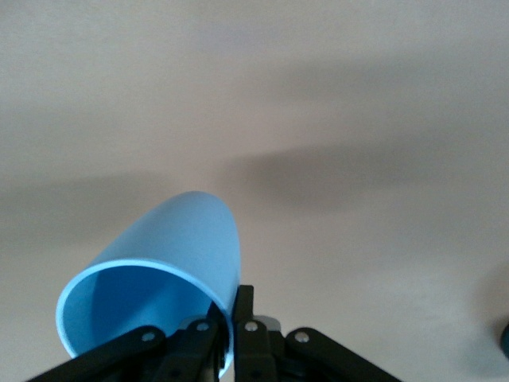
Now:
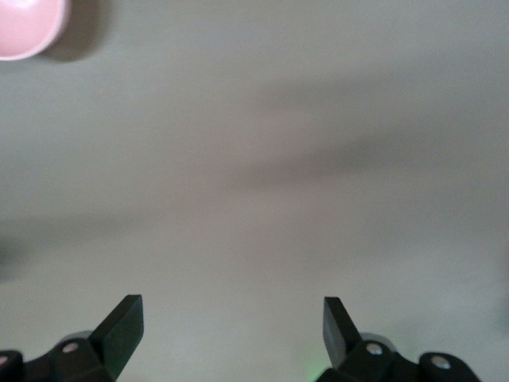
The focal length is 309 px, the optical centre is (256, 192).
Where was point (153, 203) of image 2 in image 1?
[44, 219]
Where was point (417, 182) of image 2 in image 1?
[375, 210]
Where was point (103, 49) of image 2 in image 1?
out of view
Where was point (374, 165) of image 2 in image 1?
[320, 187]
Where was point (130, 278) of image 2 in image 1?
[27, 302]
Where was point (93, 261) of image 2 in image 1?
out of view
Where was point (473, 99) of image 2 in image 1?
[447, 115]
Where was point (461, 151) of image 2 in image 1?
[430, 176]
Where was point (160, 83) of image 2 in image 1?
[34, 71]
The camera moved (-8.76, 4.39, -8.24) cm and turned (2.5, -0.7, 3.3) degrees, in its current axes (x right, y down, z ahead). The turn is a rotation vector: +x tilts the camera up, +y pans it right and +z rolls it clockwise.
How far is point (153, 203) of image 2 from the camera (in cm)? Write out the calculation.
In image 1: (44, 219)
Lens distortion: small
Without the rotation = (44, 219) rotated by (-2.5, 0.7, -3.3) degrees = (51, 244)
Disparity in x = 51 - 153 = -102 px
Pixels from centre = 51 - 256 = -205 px
Depth = (focal length * move right - pixels from centre * move ahead) / disparity = (309 * (-8.76) - (-205) * (-8.24)) / (-102) = (-2706.84 - 1689.2) / (-102) = -4396.04 / (-102) = 43.1 cm
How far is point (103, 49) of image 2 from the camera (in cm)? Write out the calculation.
In image 1: out of view, so can't triangulate
Estimated depth: about 34.3 cm
